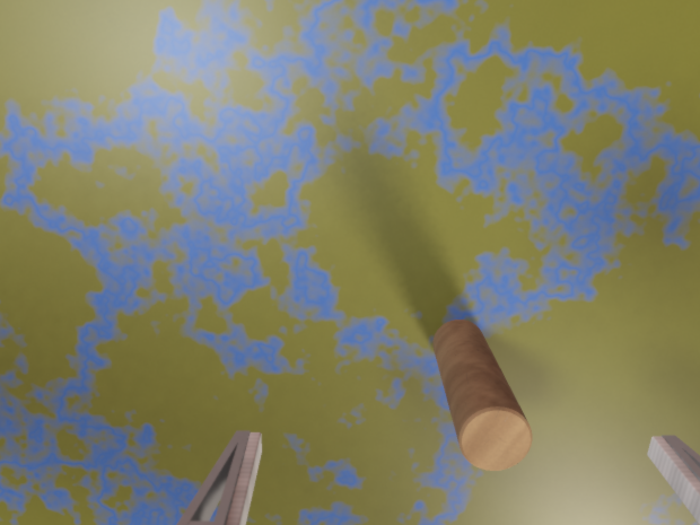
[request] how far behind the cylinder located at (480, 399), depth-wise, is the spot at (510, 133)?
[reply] 4.0 cm
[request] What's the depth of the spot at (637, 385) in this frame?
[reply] 21.5 cm
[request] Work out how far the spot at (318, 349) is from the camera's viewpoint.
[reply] 21.6 cm
